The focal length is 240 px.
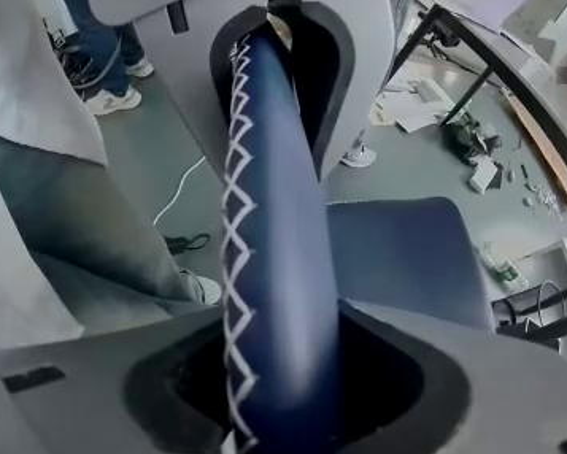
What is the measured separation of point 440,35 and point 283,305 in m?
3.779

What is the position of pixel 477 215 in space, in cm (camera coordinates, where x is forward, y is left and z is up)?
(109.5, -106.1, 2.8)

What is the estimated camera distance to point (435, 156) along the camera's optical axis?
1203 millimetres

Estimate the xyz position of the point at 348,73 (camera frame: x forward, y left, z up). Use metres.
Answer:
(0.085, -0.027, 0.064)

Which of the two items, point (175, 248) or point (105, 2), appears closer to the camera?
point (105, 2)

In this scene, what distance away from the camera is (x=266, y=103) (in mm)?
86

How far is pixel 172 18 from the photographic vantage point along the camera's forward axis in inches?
2.37

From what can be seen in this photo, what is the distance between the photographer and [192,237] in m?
0.908

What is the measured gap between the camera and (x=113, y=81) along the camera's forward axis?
2.984ft

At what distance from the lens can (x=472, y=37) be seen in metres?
0.432

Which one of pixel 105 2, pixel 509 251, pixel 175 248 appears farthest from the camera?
pixel 509 251

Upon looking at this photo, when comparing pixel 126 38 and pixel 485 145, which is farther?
pixel 485 145

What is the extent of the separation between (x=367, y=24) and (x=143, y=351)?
136 millimetres

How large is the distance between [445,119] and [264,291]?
69.03 inches

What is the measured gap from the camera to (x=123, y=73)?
0.914 m

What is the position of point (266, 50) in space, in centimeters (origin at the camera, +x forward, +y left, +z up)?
(7.8, 0.8, 6.9)

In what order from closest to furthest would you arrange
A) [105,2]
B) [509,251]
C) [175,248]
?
1. [105,2]
2. [175,248]
3. [509,251]

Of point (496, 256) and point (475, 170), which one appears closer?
point (496, 256)

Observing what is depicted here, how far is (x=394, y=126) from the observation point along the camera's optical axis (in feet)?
4.069

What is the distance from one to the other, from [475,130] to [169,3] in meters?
1.741

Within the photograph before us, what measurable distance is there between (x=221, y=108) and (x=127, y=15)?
0.050 metres

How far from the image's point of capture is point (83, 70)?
3.149 ft

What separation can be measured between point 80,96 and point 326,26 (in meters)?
1.676
